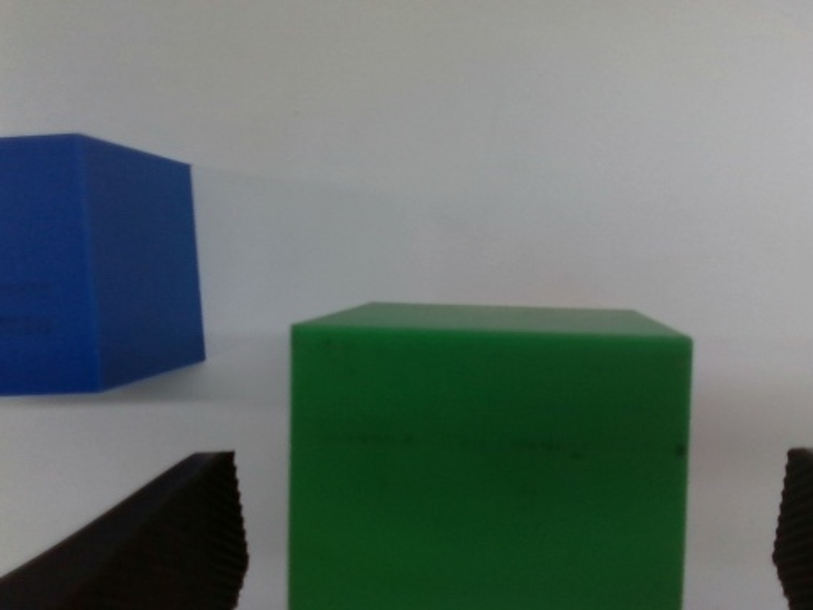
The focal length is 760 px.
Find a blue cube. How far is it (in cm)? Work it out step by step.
Position in the image: (71, 307)
Opposite edges: (66, 134), (74, 392)
Apparent size = √((74 − 66)² + (392 − 134)²) = 258 px
Real size ≈ 4.9 cm
Depth = focal length × real size ÷ apparent size = 760 × 4.9 ÷ 258 = 14.4 cm
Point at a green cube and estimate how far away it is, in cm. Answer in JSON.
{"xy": [490, 417], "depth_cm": 10.7}
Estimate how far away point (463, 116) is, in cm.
18.6
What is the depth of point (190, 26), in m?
0.187
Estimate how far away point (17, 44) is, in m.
0.188
